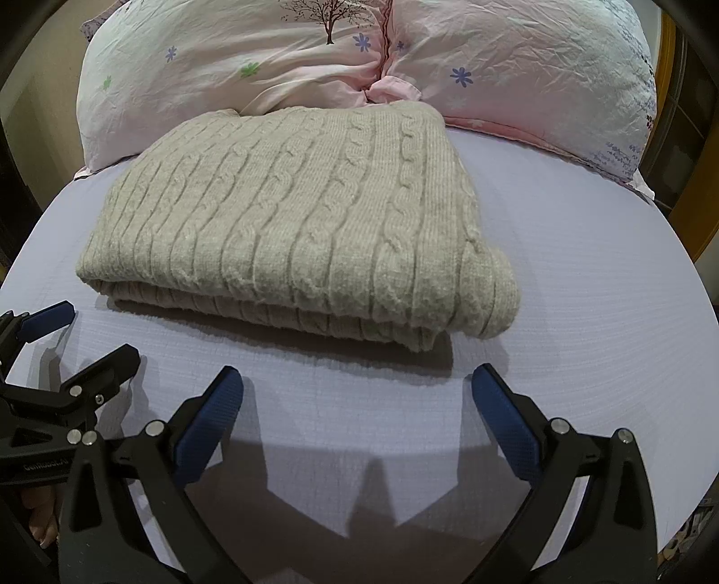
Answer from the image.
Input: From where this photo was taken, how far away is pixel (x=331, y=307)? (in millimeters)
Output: 100 millimeters
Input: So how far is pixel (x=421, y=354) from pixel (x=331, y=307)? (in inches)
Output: 1.9 inches
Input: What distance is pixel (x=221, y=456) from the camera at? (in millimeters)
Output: 91 millimeters
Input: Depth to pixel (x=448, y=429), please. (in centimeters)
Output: 10.1 centimeters
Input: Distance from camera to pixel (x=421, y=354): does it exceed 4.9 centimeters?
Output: Yes
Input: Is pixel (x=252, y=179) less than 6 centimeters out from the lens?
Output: No
